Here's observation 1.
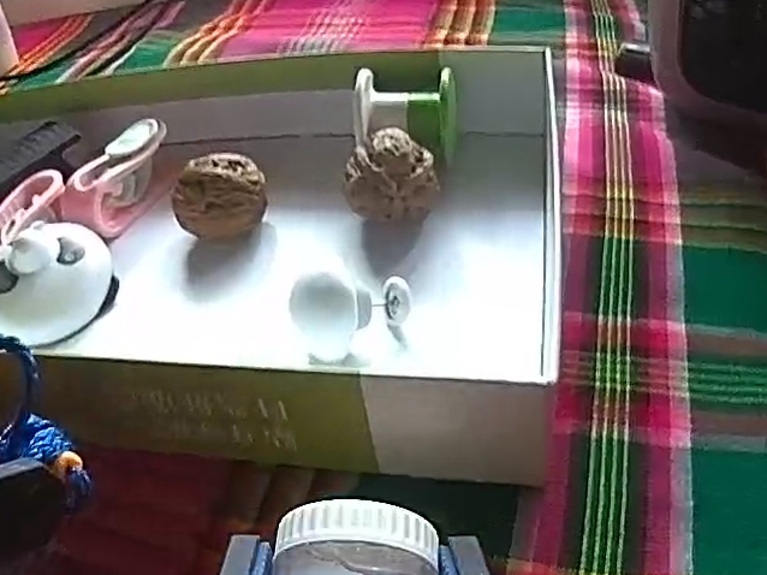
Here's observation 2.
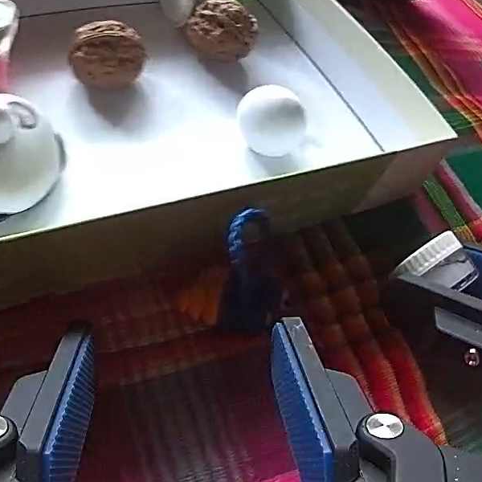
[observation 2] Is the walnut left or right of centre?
left
